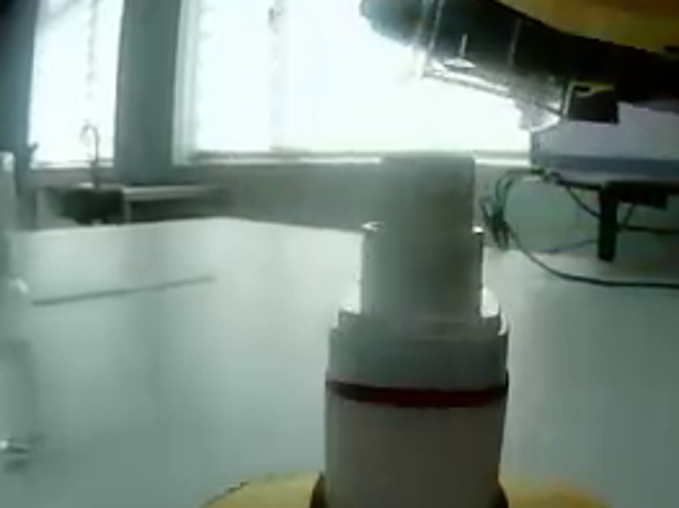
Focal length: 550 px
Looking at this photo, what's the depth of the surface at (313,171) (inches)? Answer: 70.3 in
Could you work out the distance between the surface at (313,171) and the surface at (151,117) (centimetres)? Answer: 107.5 cm
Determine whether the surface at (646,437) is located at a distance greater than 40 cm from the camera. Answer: No
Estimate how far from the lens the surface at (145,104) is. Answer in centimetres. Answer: 242.0 cm
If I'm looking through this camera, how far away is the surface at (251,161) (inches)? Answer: 77.0 in
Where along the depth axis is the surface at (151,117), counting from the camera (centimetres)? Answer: 239.8 cm
